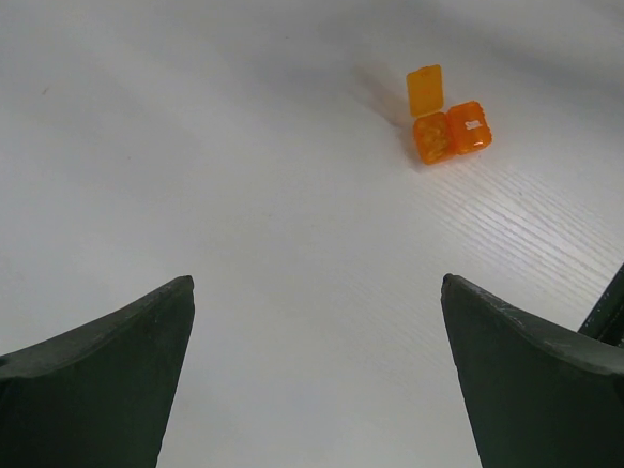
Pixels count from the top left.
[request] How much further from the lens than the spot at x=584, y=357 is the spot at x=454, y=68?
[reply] I'd say 296mm.
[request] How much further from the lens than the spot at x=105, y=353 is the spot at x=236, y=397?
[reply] I'd say 263mm.
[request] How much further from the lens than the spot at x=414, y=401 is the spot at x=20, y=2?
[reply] I'd say 87mm.
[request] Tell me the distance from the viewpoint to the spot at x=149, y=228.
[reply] I'd estimate 384mm.
